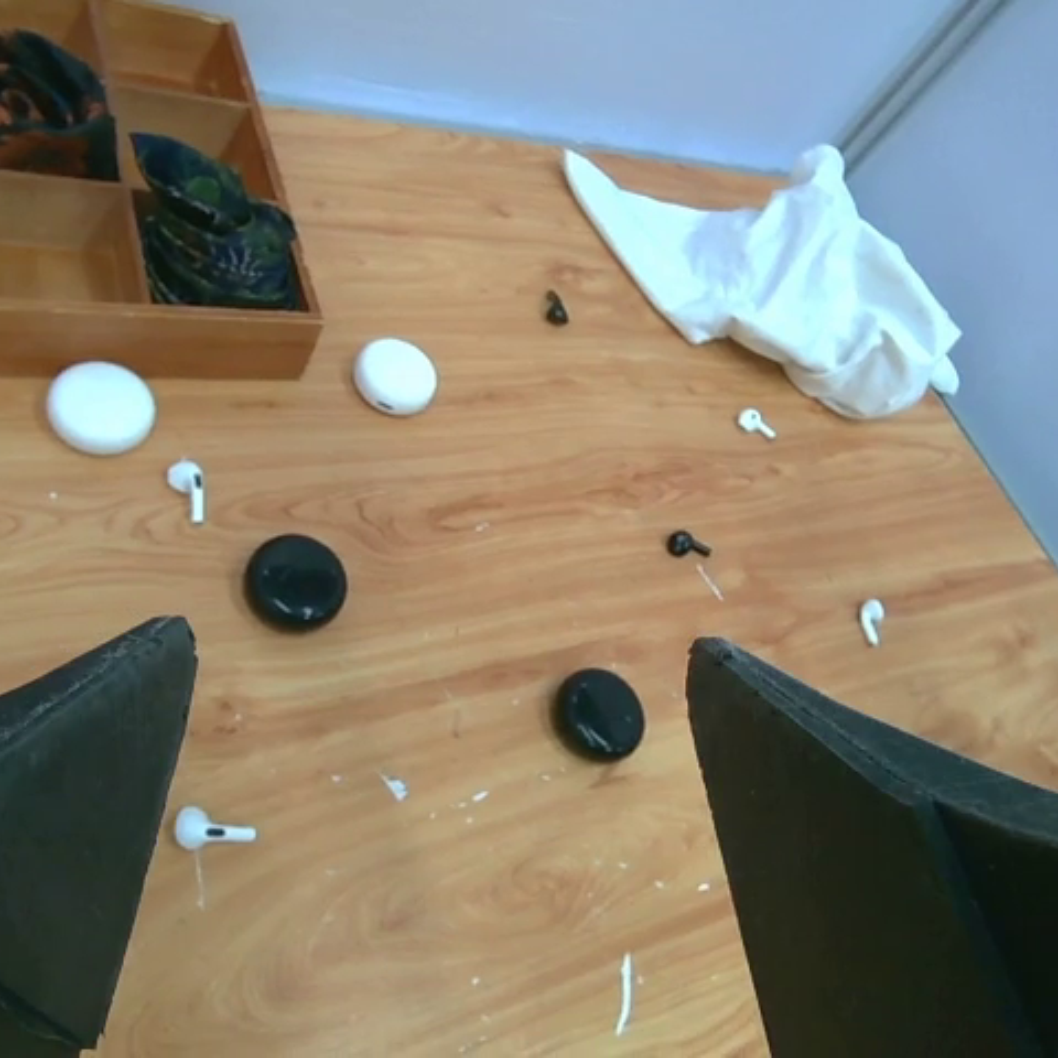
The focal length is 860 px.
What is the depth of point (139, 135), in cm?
40.3
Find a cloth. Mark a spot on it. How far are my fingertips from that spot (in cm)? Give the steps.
Where the fingertips would meet: pixel (432, 644), depth ≈ 14.9 cm
Cloth: pixel (799, 281), depth ≈ 63.9 cm
Forward = object depth − fingertip depth = 63.9 − 14.9 = 49.0 cm
Right of the fingertips ≈ 27.1 cm
Down from the fingertips ≈ -20.9 cm
Total distance = √(forward² + right² + down²) = √(49.0² + 27.1² + (-20.9)²) = 59.8 cm
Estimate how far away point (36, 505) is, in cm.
39.2
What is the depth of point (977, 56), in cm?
79.6
